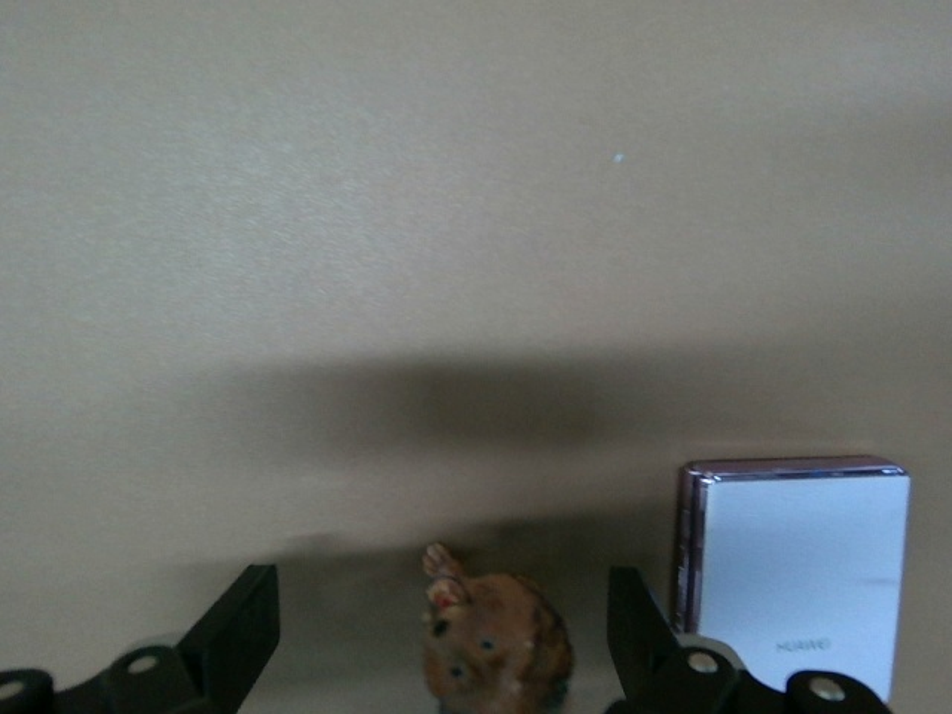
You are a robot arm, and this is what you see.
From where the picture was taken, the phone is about 18.8 cm away.
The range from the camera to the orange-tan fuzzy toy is 14.2 cm.
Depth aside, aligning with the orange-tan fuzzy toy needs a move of 1.5 cm to the right and 0.7 cm down.
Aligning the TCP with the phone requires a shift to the right.
